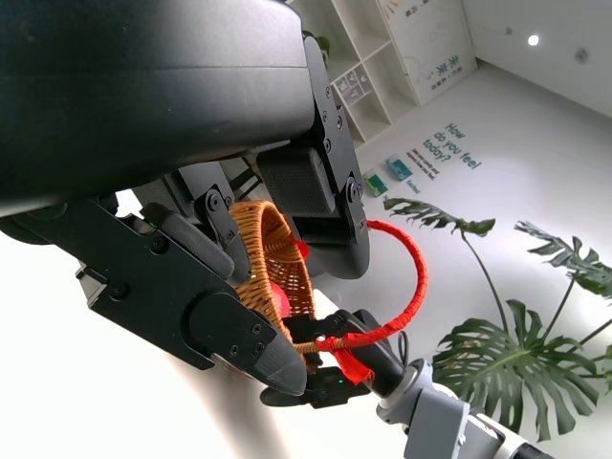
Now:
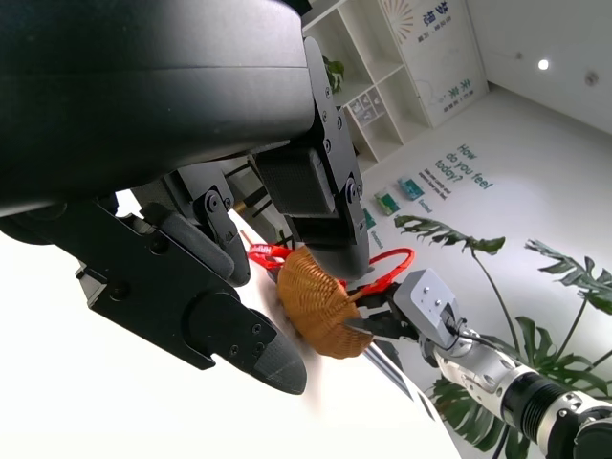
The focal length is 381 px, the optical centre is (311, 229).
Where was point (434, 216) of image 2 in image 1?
[423, 197]
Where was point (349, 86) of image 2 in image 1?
[335, 63]
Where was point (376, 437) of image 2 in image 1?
[374, 444]
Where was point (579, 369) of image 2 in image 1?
[567, 350]
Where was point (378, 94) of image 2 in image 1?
[364, 71]
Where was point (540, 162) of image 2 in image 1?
[528, 141]
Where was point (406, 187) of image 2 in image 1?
[394, 168]
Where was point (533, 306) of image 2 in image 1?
[522, 287]
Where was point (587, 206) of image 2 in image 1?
[574, 185]
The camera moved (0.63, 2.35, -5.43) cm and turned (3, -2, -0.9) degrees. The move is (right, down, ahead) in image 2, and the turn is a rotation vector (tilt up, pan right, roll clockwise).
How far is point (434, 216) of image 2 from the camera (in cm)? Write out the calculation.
Same point in image 1: (423, 197)
Lens distortion: small
Without the rotation = (423, 197) rotated by (-3, 2, 0.9) degrees = (438, 219)
Disparity in x = 438 − 434 = 4 px, too small to triangulate
Depth by eye ≈ 346.8 cm
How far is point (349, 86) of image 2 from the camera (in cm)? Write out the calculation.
Same point in image 1: (335, 63)
Lens distortion: small
Without the rotation = (335, 63) rotated by (-3, 2, 0.9) degrees = (350, 86)
Disparity in x = 350 − 349 = 1 px, too small to triangulate
Depth by eye ≈ 406.6 cm
